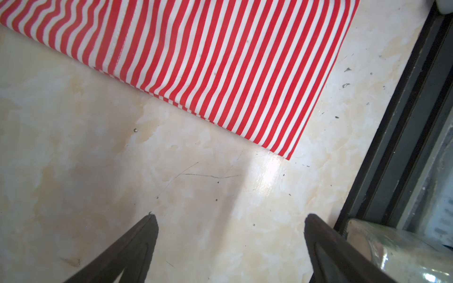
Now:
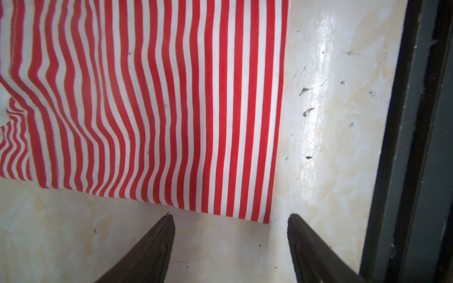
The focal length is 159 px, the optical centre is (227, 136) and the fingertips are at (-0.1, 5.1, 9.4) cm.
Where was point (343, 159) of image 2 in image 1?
[356, 125]
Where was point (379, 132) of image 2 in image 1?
[381, 114]
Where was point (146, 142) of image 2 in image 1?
[216, 64]
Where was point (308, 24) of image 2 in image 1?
[363, 26]
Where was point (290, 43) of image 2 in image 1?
[349, 33]
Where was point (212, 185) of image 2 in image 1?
[263, 117]
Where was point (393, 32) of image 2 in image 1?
[405, 54]
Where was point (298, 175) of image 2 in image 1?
[326, 128]
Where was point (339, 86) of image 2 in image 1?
[368, 75]
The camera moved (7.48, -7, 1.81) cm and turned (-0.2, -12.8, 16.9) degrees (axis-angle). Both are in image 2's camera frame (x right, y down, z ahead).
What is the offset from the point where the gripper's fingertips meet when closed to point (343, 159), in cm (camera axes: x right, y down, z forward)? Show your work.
Match in image 1: (356, 125)
Lens distortion: small
Corrected for the turn = (356, 125) rotated by (0.2, 12.8, -16.9) degrees = (417, 69)
Disparity in y = 69 - 159 = -90 px
Pixels from centre = 69 - 136 = -67 px
Depth = (focal length * move down - pixels from centre * move ahead) / disparity = (159 * (-7) - (-67) * 1.81) / (-90) = (-1113 - (-121.27)) / (-90) = -991.73 / (-90) = 11.0 cm
Right of the camera = (x - centre x) * depth / focal length = (343 - 227) * 11.0 / 159 = 8.0 cm
Down from the camera = (y - centre y) * depth / focal length = (159 - 136) * 11.0 / 159 = 1.6 cm
From the fingertips = (right, down, depth) - fingertips = (8.0, 1.6, 11.0) - (-0.1, 5.1, 9.4) = (8.1, -3.5, 1.6) cm
If I closed now, would that point be between the fingertips? no
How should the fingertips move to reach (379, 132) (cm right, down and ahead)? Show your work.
Match in image 1: (381, 114)
Lens distortion: small
Corrected for the turn = (381, 114) rotated by (0.2, 12.8, -16.9) degrees = (451, 43)
Disparity in y = 43 - 132 = -89 px
Pixels from centre = 43 - 136 = -93 px
Depth = (focal length * move down - pixels from centre * move ahead) / disparity = (159 * (-7) - (-93) * 1.81) / (-89) = (-1113 - (-168.33)) / (-89) = -944.67 / (-89) = 10.6 cm
Right of the camera = (x - centre x) * depth / focal length = (379 - 227) * 10.6 / 159 = 10.1 cm
Down from the camera = (y - centre y) * depth / focal length = (132 - 136) * 10.6 / 159 = -0.3 cm
From the fingertips = (right, down, depth) - fingertips = (10.1, -0.3, 10.6) - (-0.1, 5.1, 9.4) = (10.2, -5.4, 1.2) cm
If I closed now, would that point be between the fingertips? no
